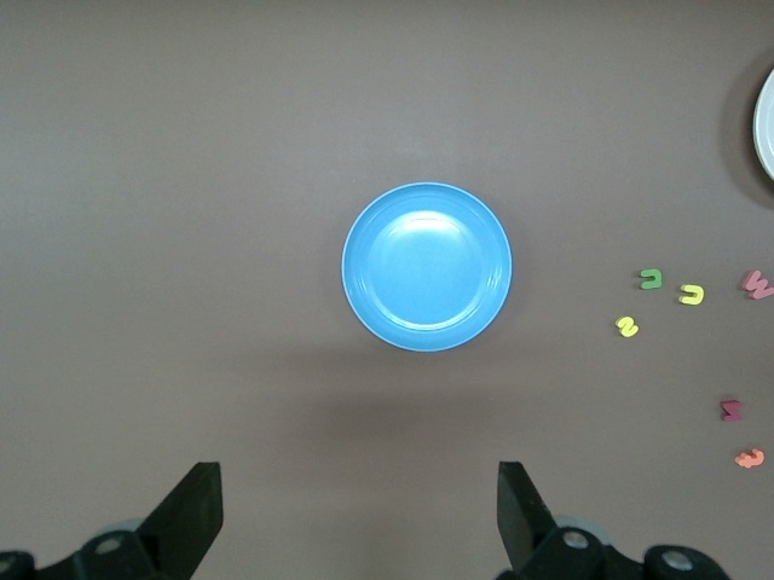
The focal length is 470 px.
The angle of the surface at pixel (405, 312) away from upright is 87 degrees.
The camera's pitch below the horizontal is 84 degrees.
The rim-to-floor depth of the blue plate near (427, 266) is 0.018 m.
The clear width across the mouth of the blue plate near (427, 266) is 0.184 m.
